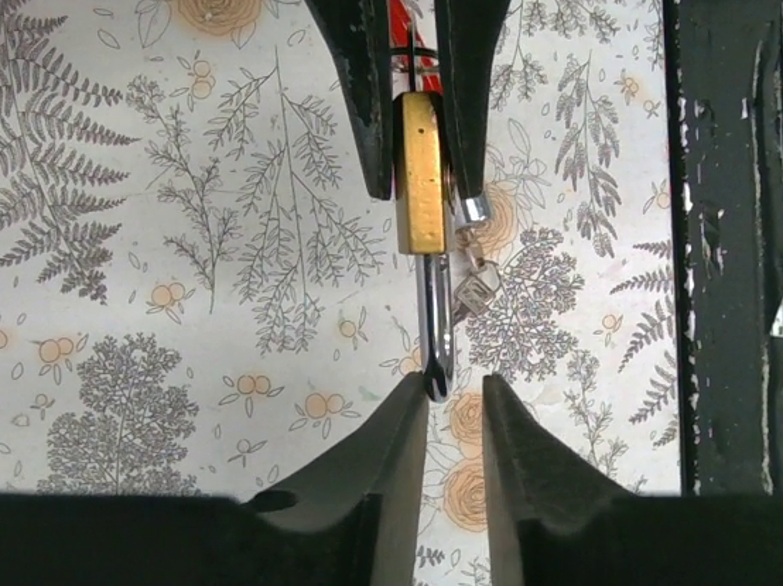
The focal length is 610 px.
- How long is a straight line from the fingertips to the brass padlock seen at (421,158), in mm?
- About 57 millimeters
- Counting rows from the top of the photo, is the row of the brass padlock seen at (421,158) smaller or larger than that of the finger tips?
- Smaller
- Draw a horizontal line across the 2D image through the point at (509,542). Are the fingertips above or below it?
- Above
